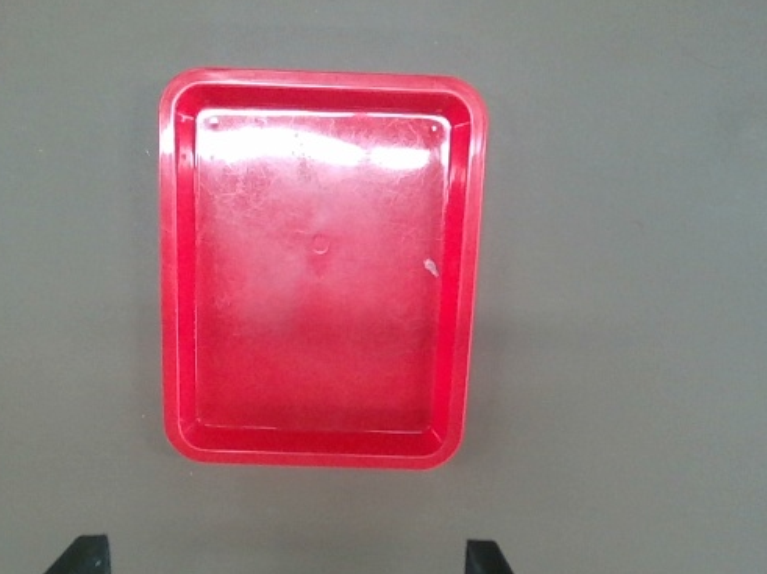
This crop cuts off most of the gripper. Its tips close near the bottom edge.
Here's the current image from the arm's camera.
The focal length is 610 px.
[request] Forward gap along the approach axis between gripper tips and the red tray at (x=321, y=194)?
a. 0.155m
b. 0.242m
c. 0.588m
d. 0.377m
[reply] d
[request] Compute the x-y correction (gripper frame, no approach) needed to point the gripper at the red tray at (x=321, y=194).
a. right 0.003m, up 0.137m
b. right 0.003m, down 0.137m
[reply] a
